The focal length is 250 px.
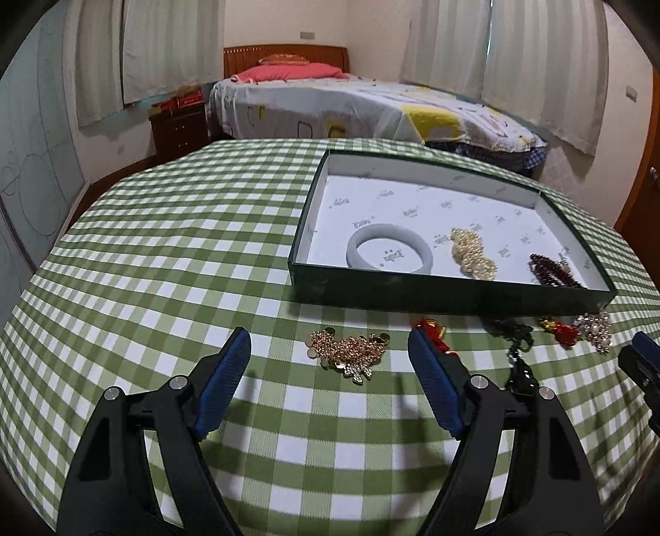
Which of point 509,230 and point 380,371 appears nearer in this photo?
point 380,371

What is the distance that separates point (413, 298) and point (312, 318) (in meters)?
0.07

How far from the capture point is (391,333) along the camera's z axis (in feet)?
0.50

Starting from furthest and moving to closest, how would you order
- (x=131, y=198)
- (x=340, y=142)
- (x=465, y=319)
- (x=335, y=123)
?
(x=335, y=123)
(x=340, y=142)
(x=131, y=198)
(x=465, y=319)

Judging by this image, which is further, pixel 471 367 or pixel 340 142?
pixel 340 142

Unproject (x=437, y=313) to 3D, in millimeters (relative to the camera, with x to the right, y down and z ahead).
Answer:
(74, 33, 163)

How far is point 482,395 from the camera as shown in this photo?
0.06 meters

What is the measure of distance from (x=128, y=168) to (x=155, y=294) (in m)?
2.40

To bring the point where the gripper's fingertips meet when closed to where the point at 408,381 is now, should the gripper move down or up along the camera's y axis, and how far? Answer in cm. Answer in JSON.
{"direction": "down", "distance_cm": 3.1}

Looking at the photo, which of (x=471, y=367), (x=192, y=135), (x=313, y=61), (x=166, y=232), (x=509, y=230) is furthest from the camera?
(x=313, y=61)

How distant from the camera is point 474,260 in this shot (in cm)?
18.7

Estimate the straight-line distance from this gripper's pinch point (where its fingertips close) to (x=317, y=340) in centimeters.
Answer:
1.9

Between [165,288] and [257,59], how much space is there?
2.50 meters

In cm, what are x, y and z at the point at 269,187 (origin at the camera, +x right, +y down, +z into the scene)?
(-7.3, -9.3, 28.7)

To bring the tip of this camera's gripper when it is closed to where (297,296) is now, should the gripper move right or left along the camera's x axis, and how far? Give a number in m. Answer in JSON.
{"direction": "left", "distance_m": 0.022}

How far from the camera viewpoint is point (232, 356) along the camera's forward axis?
0.305 ft

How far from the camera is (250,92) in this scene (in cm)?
109.0

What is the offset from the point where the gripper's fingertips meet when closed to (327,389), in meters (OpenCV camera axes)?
(-0.001, 0.032, -0.004)

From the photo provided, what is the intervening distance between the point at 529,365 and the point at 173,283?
26.5 cm

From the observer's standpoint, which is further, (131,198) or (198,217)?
(131,198)

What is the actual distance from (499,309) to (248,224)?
22.8 cm

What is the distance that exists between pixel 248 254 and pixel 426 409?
0.17 metres

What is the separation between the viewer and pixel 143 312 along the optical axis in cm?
15.1

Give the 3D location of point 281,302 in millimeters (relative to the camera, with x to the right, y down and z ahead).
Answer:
(-33, 24, 168)

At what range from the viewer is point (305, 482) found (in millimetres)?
88

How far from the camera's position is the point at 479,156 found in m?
0.71

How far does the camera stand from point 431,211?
0.26 meters
